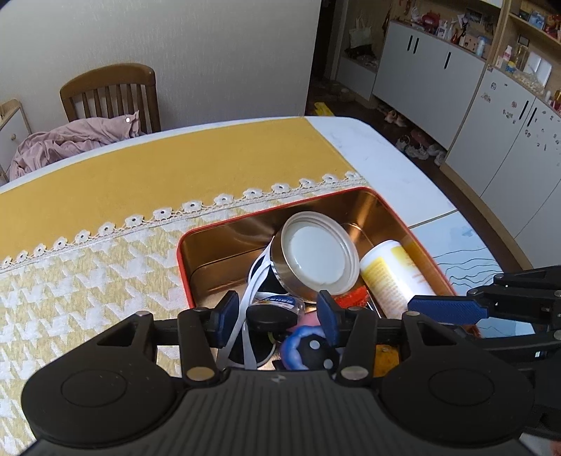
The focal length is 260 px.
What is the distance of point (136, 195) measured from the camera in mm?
286

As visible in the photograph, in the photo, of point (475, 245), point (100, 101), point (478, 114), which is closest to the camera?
point (475, 245)

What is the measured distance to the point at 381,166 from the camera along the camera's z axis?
375mm

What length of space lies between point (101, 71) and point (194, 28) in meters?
0.37

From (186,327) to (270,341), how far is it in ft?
0.34

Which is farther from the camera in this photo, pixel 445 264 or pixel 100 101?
pixel 100 101

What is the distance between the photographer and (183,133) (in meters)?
0.38

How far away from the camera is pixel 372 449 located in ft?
0.11

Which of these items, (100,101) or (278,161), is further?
(100,101)

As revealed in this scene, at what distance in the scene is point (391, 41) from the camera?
1.66 metres

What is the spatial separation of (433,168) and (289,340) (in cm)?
205.4

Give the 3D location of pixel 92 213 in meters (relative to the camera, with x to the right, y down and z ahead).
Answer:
(-0.230, -0.026, 0.263)

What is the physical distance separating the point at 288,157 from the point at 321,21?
9.026 feet

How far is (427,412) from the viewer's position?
40 millimetres

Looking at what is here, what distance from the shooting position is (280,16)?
78.6 centimetres

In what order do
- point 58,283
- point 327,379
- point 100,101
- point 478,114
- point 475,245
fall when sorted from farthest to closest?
point 478,114, point 100,101, point 475,245, point 58,283, point 327,379

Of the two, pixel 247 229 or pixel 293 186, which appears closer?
pixel 247 229

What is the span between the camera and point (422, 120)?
1.75m

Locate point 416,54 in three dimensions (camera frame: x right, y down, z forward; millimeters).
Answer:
(1101, -1425, 1507)

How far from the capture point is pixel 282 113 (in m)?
1.18

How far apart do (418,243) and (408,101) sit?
2183 millimetres

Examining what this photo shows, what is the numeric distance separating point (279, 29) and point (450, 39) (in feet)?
5.42

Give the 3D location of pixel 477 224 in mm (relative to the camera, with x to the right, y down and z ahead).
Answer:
(1348, -64, 1407)
